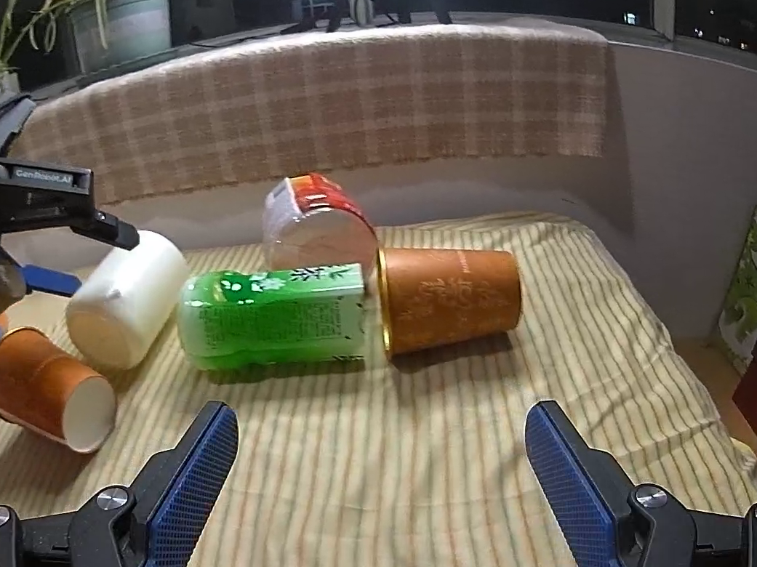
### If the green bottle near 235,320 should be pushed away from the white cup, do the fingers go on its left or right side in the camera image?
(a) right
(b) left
(b)

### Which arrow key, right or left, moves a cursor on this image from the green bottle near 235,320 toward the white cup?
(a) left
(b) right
(a)

